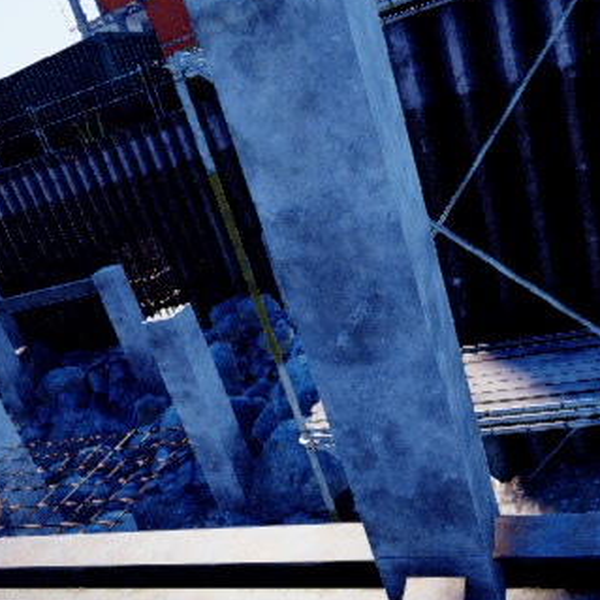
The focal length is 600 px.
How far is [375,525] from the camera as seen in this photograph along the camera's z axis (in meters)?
3.12

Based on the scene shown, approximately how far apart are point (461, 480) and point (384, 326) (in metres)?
0.87

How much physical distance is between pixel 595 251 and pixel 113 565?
557cm

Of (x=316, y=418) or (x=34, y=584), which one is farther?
(x=316, y=418)

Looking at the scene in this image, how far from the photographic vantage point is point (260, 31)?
93.2 inches

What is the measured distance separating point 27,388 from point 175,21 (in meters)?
44.4

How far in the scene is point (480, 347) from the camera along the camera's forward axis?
7.13 meters

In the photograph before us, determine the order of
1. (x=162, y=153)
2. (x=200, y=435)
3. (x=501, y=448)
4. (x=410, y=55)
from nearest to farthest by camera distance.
(x=410, y=55)
(x=501, y=448)
(x=200, y=435)
(x=162, y=153)

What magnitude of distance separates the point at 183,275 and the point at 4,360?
5.89m

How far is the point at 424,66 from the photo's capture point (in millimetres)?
6403

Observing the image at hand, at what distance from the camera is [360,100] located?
7.68 feet

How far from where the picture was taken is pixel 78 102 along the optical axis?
18.4 metres

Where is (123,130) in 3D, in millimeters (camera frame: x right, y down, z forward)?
(-4782, -4621, 16989)

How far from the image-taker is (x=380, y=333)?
2.69 m

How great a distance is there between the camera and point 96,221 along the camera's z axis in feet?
60.4

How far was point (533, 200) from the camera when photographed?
645 centimetres

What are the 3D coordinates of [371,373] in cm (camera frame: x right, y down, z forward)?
(34, 34, 278)

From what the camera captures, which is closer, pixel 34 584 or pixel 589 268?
pixel 34 584

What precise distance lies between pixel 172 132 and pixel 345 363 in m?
14.9

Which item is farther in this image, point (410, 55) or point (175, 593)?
point (410, 55)

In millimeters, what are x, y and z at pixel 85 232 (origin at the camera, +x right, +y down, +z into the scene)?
(-6393, -2016, 18652)

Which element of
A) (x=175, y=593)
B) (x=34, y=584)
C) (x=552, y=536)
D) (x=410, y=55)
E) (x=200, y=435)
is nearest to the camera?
(x=552, y=536)

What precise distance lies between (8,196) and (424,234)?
18.8 meters
